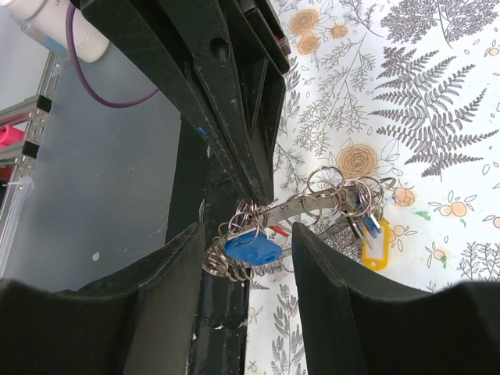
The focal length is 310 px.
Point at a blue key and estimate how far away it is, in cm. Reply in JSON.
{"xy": [262, 251], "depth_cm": 16.8}
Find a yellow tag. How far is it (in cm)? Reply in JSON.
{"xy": [376, 257], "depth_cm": 27.8}
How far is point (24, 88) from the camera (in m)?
0.74
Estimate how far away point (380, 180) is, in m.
0.30
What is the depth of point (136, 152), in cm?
47.8
